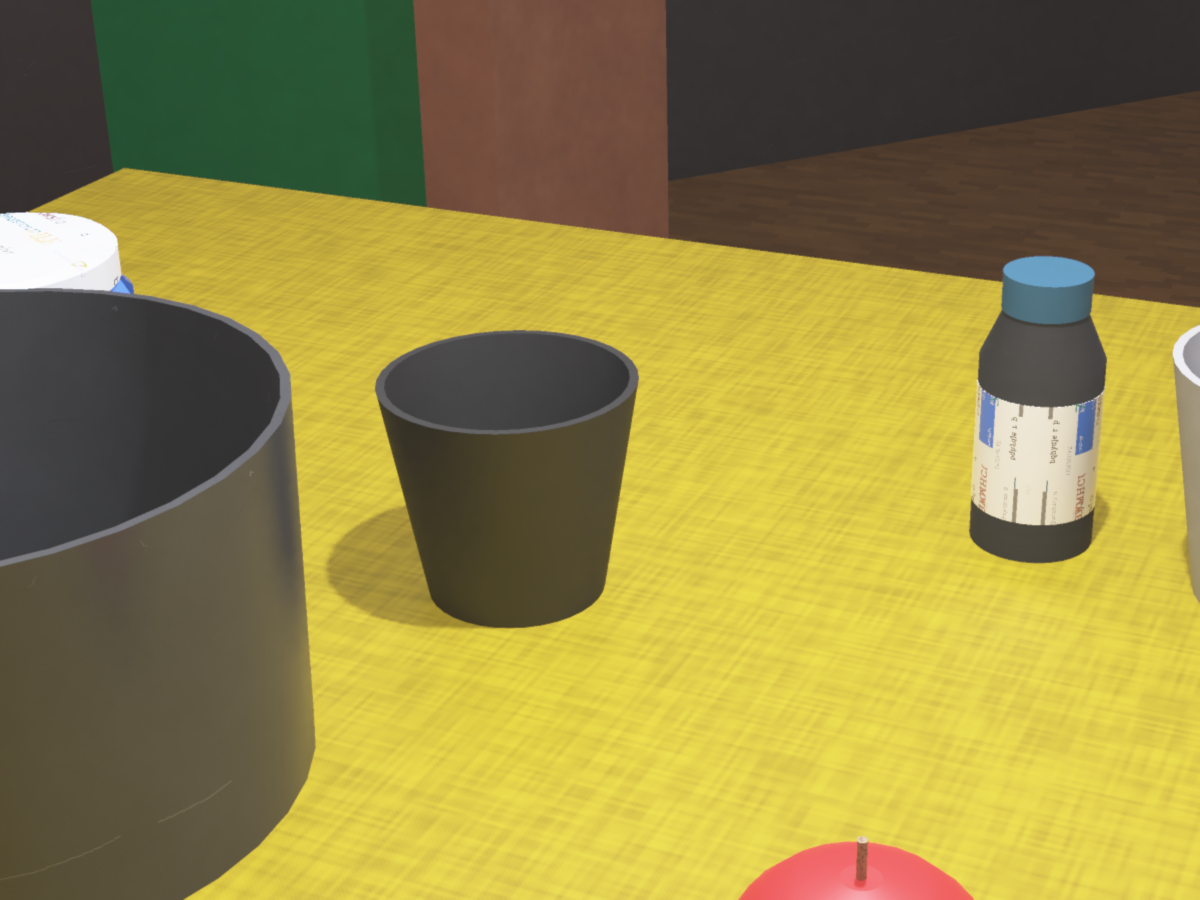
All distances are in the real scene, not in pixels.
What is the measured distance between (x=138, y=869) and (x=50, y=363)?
194 millimetres

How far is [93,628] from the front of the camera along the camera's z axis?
0.501 metres

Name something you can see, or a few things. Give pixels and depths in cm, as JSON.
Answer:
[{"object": "cup", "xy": [516, 489], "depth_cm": 64.6}]

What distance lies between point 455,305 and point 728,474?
0.220 metres

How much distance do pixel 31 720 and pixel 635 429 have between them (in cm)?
36.1

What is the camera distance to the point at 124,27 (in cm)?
312.7

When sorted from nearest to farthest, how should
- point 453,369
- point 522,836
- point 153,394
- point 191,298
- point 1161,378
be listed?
1. point 522,836
2. point 153,394
3. point 453,369
4. point 1161,378
5. point 191,298

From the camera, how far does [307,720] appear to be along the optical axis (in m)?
0.601

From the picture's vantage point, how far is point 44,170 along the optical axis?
3.203m

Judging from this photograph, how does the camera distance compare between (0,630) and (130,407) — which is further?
(130,407)

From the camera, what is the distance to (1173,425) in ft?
2.654

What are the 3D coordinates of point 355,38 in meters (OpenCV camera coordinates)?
(-0.354, -0.595, 2.955)

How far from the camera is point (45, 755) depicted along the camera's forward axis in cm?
50.7

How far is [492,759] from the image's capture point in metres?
0.608

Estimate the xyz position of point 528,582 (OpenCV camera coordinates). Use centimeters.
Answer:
(-2.3, 4.3, 66.8)

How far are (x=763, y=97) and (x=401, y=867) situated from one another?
3.255 metres

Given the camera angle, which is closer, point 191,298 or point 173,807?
point 173,807

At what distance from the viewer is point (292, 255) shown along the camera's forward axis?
3.344 ft
